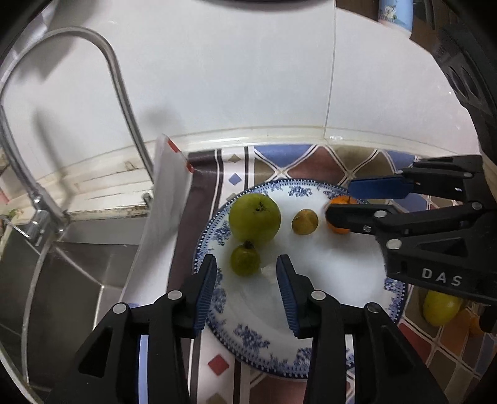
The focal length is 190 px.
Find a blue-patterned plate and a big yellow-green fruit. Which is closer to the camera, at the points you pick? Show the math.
Blue-patterned plate: pixel (245, 317), depth ≈ 13.9 cm
Big yellow-green fruit: pixel (254, 218), depth ≈ 16.2 cm
Compare the depths: 13.9 < 16.2
Answer: blue-patterned plate
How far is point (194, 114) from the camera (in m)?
0.23
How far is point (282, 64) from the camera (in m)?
0.18
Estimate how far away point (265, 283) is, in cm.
16.2
